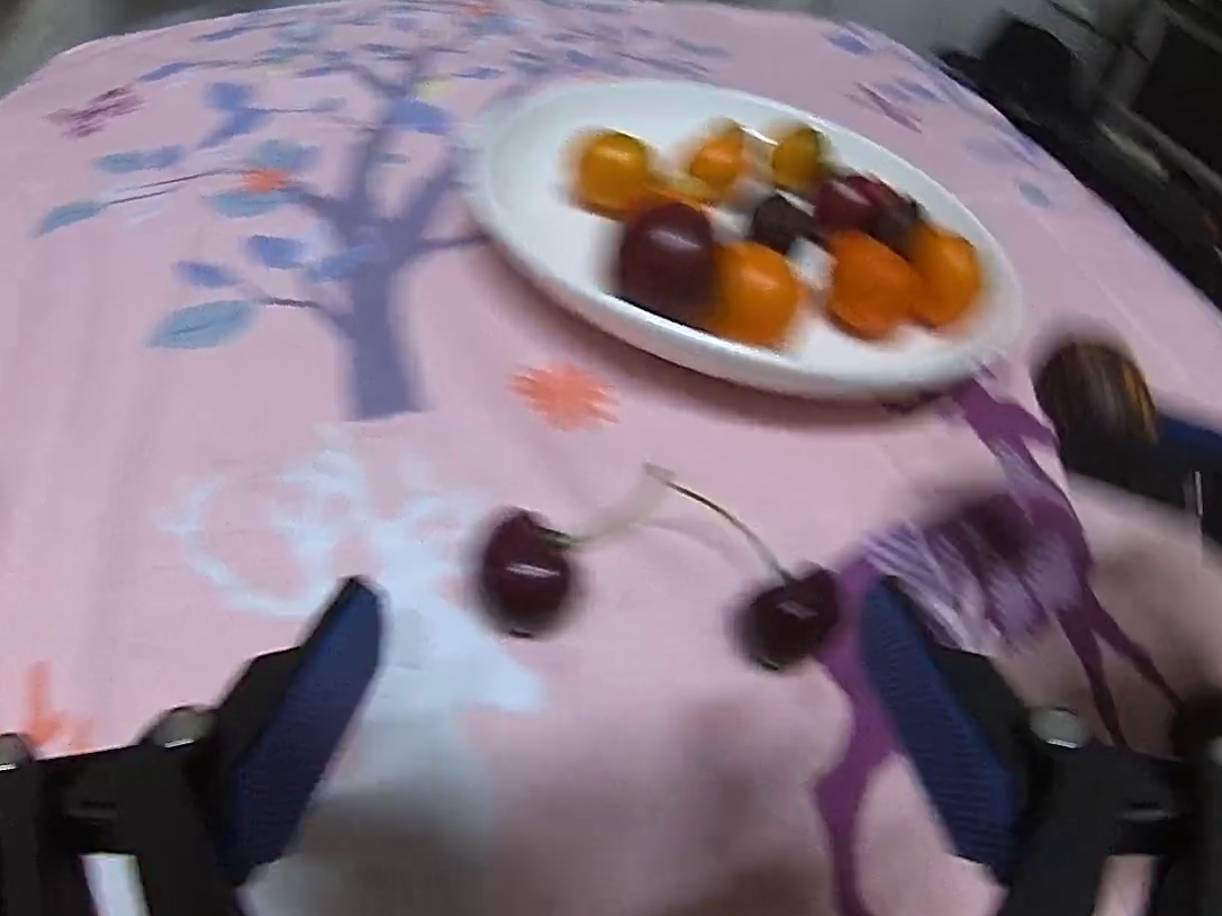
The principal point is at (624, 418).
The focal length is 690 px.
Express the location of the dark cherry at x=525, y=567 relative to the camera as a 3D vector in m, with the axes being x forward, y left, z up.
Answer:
[0.158, 0.022, -0.038]
